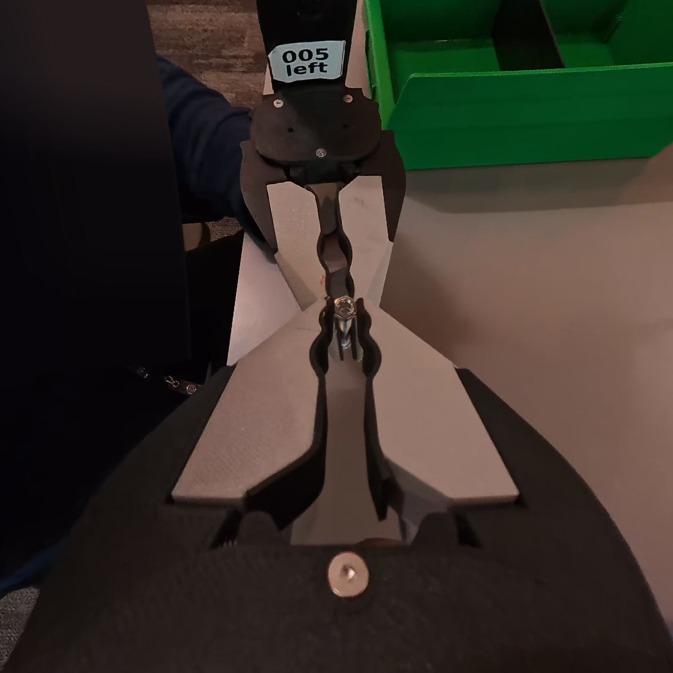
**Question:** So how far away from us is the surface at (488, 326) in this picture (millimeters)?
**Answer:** about 294 mm

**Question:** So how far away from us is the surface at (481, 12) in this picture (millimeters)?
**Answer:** about 379 mm

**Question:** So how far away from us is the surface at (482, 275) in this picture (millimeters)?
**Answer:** about 309 mm

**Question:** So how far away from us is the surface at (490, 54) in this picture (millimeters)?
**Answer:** about 393 mm

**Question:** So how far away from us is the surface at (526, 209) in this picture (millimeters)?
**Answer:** about 329 mm

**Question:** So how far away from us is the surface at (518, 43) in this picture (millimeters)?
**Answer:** about 342 mm

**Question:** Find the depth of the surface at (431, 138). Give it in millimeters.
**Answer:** about 304 mm

